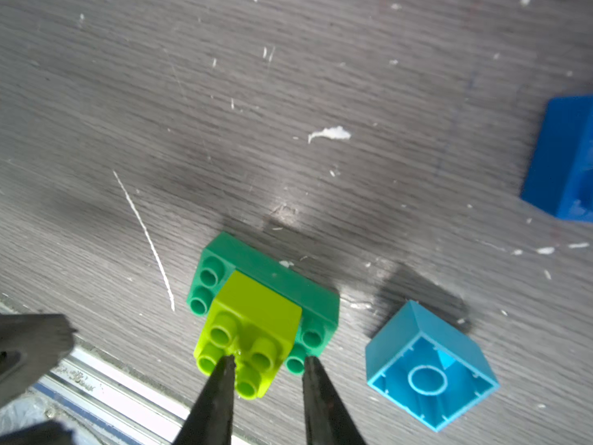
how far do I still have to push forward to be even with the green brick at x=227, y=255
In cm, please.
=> 3.5 cm
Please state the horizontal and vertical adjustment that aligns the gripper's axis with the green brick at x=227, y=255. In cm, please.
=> 2.1 cm left, 2.0 cm up
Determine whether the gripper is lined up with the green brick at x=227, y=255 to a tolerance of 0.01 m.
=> nope
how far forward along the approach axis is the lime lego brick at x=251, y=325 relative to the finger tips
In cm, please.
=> 0.8 cm
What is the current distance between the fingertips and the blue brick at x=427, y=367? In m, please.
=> 0.060 m
